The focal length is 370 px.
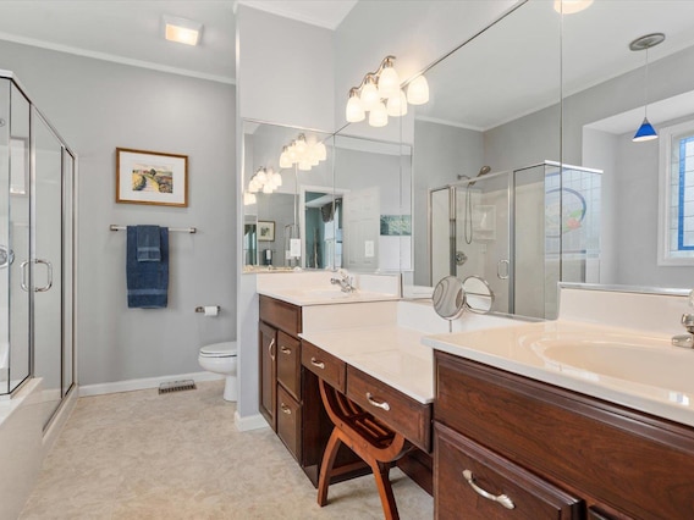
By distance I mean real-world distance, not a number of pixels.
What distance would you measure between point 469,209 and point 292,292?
125 cm

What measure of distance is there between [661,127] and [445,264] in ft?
2.83

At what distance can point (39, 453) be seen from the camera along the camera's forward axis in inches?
71.8

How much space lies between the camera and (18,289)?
1903mm

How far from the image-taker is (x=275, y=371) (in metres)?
2.04

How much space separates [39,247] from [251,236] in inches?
50.4

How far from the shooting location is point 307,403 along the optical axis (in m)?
1.72

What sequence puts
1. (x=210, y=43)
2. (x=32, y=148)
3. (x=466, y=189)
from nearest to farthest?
(x=466, y=189)
(x=32, y=148)
(x=210, y=43)

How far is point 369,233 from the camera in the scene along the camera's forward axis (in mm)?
2245

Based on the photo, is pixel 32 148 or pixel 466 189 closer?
pixel 466 189

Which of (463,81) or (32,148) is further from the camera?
(32,148)

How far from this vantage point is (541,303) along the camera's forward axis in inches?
50.7

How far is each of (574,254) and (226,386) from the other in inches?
100

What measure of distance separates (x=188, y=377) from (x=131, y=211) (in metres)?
1.51

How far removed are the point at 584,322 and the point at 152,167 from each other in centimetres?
318

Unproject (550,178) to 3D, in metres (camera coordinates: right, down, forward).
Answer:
(0.69, -0.28, 1.28)

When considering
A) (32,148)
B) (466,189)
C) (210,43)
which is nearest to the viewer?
(466,189)

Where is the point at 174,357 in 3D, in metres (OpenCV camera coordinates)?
(-1.50, 0.84, 3.12)

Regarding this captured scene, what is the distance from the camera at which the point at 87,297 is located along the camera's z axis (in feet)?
9.34

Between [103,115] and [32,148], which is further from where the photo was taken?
[103,115]

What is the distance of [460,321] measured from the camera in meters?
1.57

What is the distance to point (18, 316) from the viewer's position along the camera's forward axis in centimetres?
191

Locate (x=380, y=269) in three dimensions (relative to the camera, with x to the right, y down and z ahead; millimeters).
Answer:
(195, 55, 2167)
